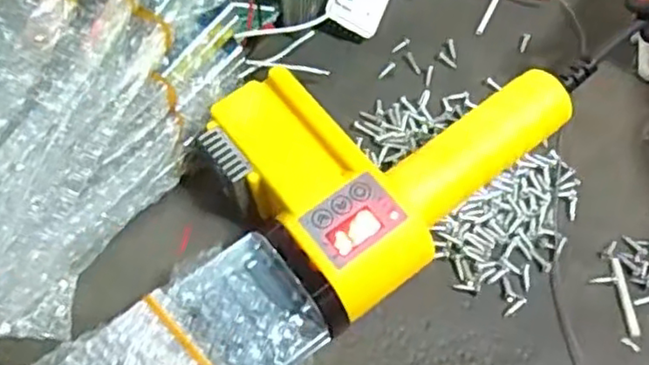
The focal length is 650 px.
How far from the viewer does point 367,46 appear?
0.406 metres

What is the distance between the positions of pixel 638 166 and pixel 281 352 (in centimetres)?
23.7

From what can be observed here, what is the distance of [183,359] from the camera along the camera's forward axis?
271 mm

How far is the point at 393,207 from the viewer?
0.279 m

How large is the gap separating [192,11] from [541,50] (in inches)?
9.90

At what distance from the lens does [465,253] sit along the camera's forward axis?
33.2cm

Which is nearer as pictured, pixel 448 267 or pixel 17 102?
pixel 17 102

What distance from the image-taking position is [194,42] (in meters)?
0.286

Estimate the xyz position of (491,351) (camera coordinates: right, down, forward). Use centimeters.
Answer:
(7.8, 7.9, 30.7)

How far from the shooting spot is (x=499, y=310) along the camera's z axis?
319 millimetres

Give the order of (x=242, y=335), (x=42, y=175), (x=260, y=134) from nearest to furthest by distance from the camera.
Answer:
(x=42, y=175)
(x=242, y=335)
(x=260, y=134)

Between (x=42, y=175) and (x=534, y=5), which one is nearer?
(x=42, y=175)

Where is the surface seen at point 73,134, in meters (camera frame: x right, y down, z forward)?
(-0.094, -0.018, 0.245)

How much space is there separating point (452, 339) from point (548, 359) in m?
0.046

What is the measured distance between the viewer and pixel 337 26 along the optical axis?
0.406 metres

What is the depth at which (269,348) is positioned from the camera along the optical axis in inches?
10.59

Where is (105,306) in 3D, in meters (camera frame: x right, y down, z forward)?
(-0.103, 0.058, 0.307)

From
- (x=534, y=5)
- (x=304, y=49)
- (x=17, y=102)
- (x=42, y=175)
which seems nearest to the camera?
(x=17, y=102)

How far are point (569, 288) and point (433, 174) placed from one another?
9.9cm

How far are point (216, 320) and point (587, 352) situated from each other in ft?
0.575

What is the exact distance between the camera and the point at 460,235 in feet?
1.106

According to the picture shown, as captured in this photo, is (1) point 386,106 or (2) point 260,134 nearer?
(2) point 260,134

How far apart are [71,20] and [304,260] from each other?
12.7 cm
